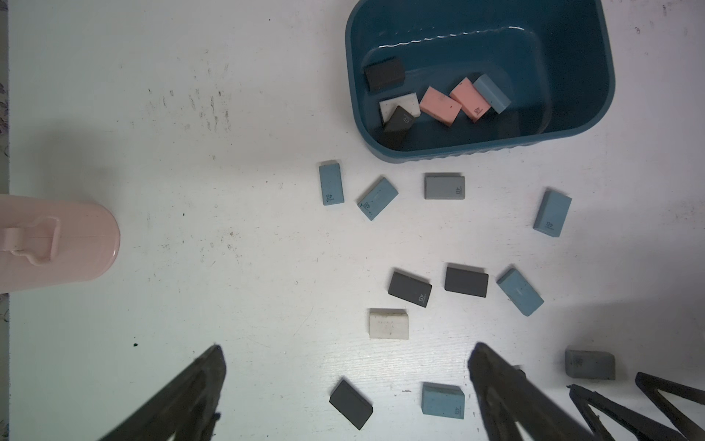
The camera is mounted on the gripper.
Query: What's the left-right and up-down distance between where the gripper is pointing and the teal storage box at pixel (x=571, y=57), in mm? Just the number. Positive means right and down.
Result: (+237, -111)
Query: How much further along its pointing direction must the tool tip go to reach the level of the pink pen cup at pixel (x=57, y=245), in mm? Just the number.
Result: 143
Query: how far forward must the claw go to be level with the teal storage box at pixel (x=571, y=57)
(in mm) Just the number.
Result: 242
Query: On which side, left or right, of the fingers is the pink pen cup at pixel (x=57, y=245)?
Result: left
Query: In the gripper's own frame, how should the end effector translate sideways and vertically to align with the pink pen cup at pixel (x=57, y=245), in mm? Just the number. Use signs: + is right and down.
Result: (-286, +44)
